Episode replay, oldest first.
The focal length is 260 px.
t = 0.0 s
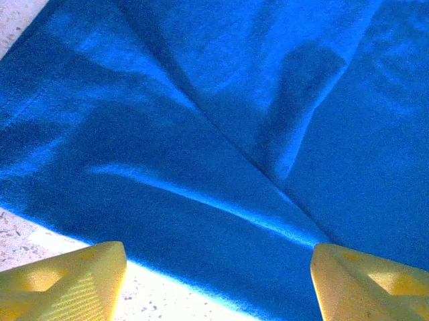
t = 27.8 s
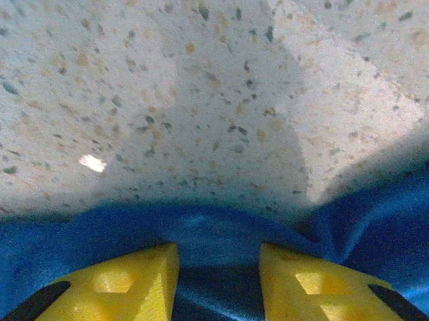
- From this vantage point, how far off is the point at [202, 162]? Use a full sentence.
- Along the camera's viewing axis, the point at [202, 162] is 7.9 centimetres out.
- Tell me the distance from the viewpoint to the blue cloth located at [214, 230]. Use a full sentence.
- In this image, the depth of the blue cloth located at [214, 230] is roughly 8.4 centimetres.
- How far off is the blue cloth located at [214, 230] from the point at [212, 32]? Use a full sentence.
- A string stretched from the point at [212, 32] to the blue cloth located at [214, 230] would measure 5.8 centimetres.
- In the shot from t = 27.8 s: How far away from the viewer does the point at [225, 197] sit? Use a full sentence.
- The range from the camera to the point at [225, 197] is 8.4 centimetres.
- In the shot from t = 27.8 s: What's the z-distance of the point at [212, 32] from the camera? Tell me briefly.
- The point at [212, 32] sits 6.5 centimetres from the camera.
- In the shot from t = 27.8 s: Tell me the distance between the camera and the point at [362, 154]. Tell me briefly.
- The scene depth at the point at [362, 154] is 7.8 centimetres.
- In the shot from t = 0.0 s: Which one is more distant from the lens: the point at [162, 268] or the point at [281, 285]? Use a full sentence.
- Between the point at [281, 285] and the point at [162, 268], the one that lies farther from the camera is the point at [281, 285].
